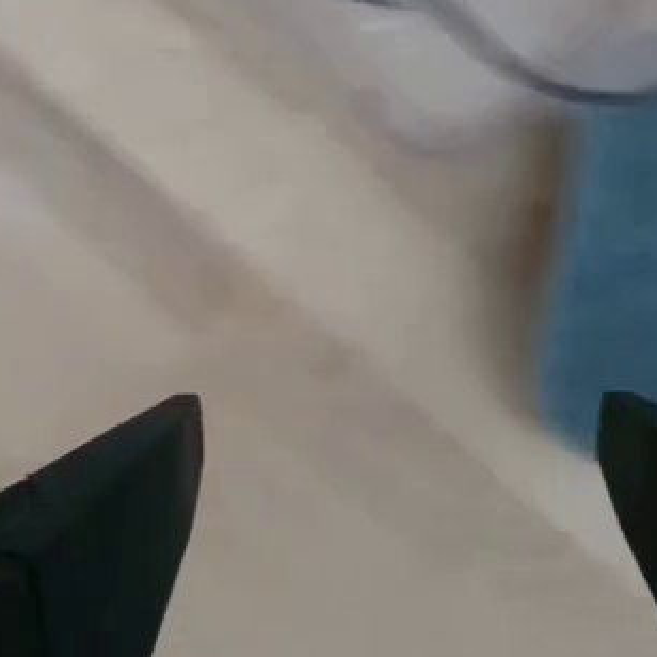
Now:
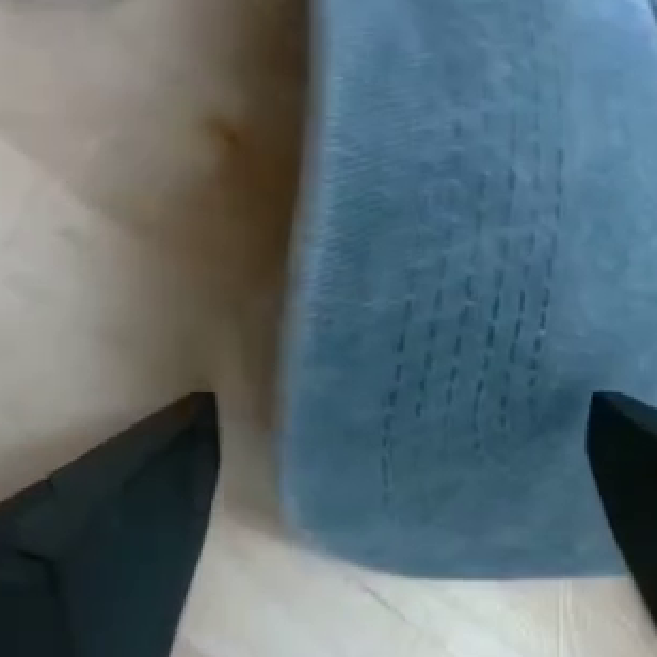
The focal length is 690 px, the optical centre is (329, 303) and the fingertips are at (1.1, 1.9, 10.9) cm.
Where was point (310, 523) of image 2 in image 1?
[551, 413]
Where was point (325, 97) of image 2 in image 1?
[574, 229]
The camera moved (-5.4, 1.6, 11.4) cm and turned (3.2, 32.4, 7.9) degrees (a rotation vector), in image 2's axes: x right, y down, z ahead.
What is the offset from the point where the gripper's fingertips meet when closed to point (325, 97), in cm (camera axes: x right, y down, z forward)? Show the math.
Match in image 1: (574, 229)
Lens distortion: small
With the camera's turn undone = (574, 229) rotated by (-3.2, -32.4, -7.9) degrees = (163, 266)
Disparity in y = 266 - 97 = 169 px
Pixels from centre = 266 - 303 = -37 px
Depth = (focal length × move down - pixels from centre × move ahead) / disparity = (690 × 1.6 - (-37) × 11.4) / 169 = (1104 - (-421.8)) / 169 = 1525.8 / 169 = 9.0 cm
Right of the camera = (x - centre x) × depth / focal length = (325 - 329) × 9.0 / 690 = -0.1 cm
Down from the camera = (y - centre y) × depth / focal length = (97 - 303) × 9.0 / 690 = -2.7 cm
Offset = (right, down, depth) - fingertips = (-0.1, -2.7, 9.0) - (1.1, 1.9, 10.9) = (-1.2, -4.6, -1.9) cm
If I closed now, would that point be between the fingertips? no
